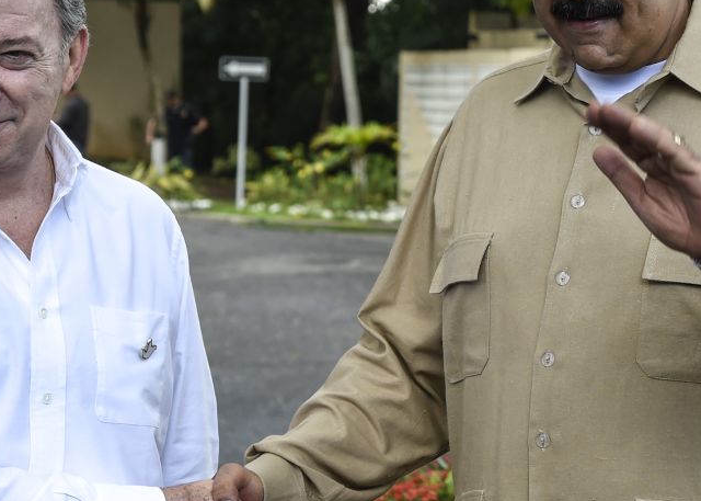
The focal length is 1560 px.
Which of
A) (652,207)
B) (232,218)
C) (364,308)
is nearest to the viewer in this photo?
(652,207)

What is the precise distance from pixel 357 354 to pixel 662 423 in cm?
80

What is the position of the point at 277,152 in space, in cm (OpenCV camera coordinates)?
(-118, -158, 2512)

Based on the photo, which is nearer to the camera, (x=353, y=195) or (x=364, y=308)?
(x=364, y=308)

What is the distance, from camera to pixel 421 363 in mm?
3241

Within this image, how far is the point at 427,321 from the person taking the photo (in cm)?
322

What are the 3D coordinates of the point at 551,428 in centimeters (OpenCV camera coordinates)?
(36, 32, 282)

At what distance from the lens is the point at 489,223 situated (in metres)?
2.98

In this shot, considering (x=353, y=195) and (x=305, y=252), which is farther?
(x=353, y=195)

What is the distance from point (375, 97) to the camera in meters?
30.5

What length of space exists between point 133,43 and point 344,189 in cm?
1044

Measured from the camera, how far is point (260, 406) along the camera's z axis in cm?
937

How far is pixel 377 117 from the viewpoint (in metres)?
30.8

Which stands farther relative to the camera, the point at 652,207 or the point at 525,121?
the point at 525,121

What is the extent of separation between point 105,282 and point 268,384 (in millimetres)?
7168

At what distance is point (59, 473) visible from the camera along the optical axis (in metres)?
2.75

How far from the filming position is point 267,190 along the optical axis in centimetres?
2444

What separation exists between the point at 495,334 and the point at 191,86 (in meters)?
32.0

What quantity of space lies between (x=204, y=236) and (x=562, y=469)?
1682 cm

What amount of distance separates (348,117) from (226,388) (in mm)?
16337

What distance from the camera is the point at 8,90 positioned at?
2832 millimetres

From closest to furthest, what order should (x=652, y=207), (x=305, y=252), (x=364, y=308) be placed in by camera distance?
(x=652, y=207) < (x=364, y=308) < (x=305, y=252)

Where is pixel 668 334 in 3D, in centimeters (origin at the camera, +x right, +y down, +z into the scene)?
(55, 15, 272)
